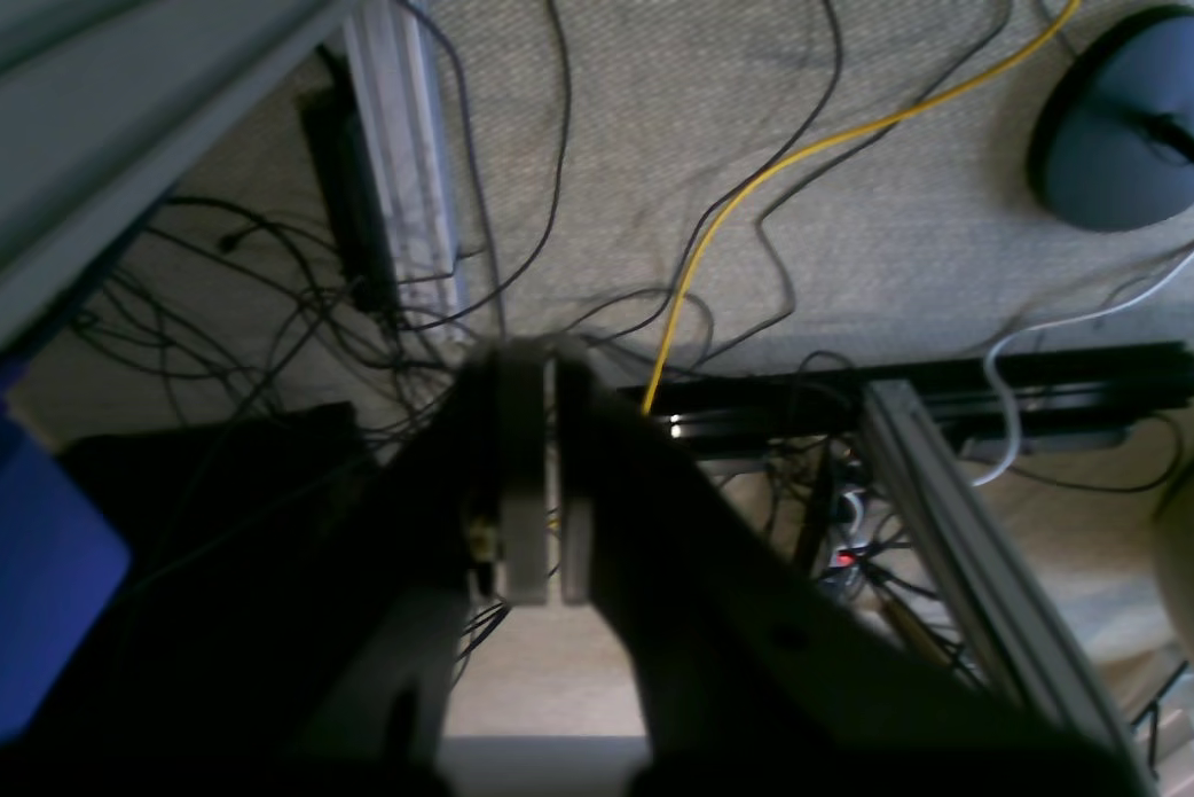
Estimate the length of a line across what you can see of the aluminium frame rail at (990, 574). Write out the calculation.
True span ≈ 7.8 cm
Edges: (946, 603), (1019, 556)
Apparent span = √((1019 - 946)² + (603 - 556)²) = 87 px
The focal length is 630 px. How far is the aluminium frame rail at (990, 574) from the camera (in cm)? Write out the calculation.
Distance from the camera = focal length · true span / apparent span = 630 · 7.8 / 87 = 56.5 cm
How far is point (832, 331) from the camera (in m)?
0.756
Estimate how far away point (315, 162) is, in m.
0.602
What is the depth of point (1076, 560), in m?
1.053
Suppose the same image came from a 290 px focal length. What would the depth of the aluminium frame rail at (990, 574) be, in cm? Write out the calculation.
Distance from the camera = focal length · true span / apparent span = 290 · 7.8 / 87 = 26.0 cm
